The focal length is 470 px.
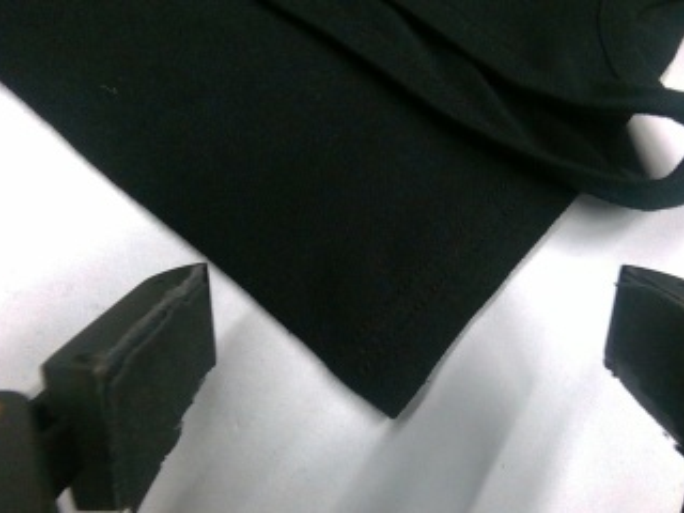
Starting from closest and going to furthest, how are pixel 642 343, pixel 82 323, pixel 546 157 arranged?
pixel 642 343
pixel 82 323
pixel 546 157

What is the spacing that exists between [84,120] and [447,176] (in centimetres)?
10.3

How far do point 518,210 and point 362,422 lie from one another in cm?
7.8

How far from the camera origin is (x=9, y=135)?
0.126m

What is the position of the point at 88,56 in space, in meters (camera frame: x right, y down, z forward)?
(-0.073, -0.058, 0.138)

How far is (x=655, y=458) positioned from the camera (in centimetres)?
11.3

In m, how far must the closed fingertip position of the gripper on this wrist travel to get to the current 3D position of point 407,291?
0.009

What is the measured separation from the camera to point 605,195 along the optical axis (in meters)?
0.131

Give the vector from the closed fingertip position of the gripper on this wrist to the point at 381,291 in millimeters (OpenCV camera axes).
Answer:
(-6, 2, 7)

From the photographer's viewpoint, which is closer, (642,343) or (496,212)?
(642,343)

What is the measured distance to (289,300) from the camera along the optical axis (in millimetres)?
117

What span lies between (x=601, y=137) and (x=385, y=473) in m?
0.130

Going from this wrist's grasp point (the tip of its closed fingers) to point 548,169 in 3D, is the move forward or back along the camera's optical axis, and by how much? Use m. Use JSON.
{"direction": "forward", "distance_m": 0.024}

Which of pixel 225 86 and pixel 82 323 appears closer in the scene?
pixel 82 323

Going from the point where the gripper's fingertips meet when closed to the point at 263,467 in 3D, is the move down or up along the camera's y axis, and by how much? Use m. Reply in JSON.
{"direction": "down", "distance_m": 0.038}

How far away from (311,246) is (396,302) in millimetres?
27

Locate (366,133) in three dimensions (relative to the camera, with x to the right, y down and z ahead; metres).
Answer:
(0.008, -0.037, 0.141)

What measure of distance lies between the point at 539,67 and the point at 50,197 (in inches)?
6.32

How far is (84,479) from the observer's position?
0.061 m

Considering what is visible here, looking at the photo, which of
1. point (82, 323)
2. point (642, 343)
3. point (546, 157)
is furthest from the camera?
point (546, 157)

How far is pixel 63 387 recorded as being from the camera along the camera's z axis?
0.060 metres

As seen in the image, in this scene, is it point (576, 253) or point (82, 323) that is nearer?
point (82, 323)

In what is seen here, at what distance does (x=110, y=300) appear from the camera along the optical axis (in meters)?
0.112

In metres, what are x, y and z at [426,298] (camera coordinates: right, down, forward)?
(0.022, 0.011, 0.121)

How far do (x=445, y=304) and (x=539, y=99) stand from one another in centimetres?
8.0

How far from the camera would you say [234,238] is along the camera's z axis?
0.122m

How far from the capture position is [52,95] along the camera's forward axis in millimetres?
132
